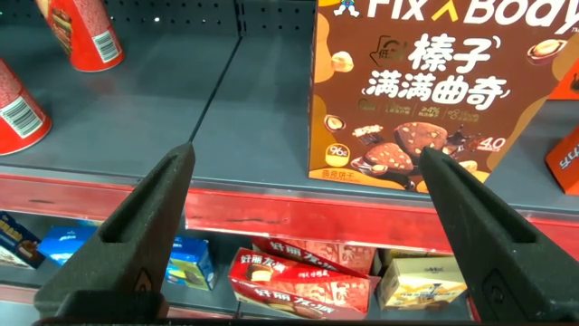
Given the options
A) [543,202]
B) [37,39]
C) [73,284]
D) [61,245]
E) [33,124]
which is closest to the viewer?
[73,284]

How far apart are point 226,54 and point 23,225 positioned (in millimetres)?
591

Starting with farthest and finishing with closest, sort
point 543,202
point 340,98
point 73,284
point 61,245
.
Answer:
point 61,245
point 543,202
point 340,98
point 73,284

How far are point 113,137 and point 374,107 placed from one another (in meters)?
0.264

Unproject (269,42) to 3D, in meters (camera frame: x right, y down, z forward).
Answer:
(-0.029, -0.180, 0.441)

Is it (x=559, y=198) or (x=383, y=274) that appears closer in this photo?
(x=559, y=198)

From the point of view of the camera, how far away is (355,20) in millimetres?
155

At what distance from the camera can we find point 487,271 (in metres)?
0.080

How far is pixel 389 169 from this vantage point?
0.234 m

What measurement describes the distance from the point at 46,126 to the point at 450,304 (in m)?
0.694

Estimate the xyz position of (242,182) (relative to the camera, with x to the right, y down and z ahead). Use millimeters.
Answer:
(-40, 17, 261)

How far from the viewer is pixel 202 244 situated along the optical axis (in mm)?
537

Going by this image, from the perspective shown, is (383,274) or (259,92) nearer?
(259,92)

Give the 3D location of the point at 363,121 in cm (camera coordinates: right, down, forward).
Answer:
(5.1, -2.8, 20.4)

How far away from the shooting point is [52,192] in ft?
0.922

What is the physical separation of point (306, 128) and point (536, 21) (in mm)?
199

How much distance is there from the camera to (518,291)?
0.227 ft

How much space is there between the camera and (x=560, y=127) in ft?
0.987

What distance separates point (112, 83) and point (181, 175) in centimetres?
34.1

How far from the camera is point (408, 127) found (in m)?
0.200

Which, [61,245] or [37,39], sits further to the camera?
[61,245]

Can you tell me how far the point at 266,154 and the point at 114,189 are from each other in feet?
0.467

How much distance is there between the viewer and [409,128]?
201mm
